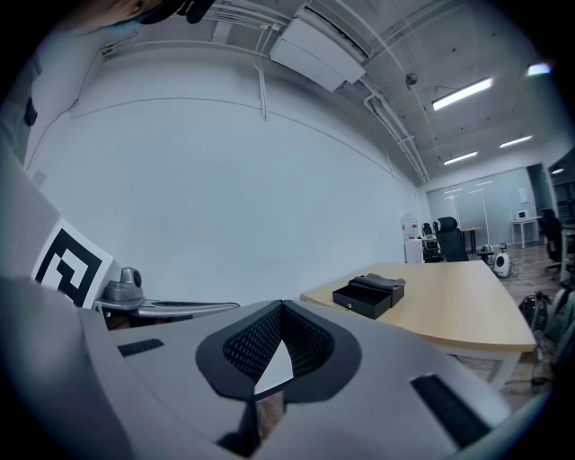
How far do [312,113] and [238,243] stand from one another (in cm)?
143.7

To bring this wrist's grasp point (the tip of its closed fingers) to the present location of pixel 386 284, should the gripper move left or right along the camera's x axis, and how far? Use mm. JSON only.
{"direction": "right", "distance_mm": 420}

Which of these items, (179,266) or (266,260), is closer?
(179,266)

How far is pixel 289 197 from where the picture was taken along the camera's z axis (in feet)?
2.733

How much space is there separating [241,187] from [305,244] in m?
0.508

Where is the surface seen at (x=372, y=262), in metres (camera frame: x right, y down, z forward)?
(0.847, 0.318, 1.215)

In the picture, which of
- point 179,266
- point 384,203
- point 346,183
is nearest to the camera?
point 179,266

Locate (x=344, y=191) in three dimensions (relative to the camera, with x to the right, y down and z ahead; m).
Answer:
(0.505, -0.350, 1.132)

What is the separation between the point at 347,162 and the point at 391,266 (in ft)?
3.553

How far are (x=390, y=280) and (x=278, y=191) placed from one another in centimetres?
75.0

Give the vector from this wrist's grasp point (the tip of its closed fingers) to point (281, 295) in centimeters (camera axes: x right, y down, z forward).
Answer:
(-2.7, 30.3, 60.7)

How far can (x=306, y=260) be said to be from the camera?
0.827m

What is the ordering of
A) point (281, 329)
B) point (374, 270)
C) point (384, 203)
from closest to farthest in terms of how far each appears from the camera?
point (281, 329) < point (374, 270) < point (384, 203)

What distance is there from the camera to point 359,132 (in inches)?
64.17

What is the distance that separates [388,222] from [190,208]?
6.794 ft

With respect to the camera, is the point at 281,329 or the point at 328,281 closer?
the point at 281,329

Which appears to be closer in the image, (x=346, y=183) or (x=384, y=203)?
(x=346, y=183)

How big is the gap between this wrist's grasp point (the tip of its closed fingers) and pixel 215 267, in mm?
585

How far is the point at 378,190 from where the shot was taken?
1.546 metres

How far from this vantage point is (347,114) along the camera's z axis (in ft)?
5.163

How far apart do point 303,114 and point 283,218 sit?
1073 millimetres

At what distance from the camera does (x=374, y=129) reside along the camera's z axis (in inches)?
80.12

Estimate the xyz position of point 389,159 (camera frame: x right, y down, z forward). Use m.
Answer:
(1.998, -1.410, 2.121)

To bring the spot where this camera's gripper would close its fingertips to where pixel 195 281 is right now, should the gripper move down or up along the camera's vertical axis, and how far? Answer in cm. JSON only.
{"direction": "down", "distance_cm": 17.4}

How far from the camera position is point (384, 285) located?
0.474 meters

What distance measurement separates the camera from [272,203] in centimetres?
76.9

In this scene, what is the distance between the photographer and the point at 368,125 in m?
1.948
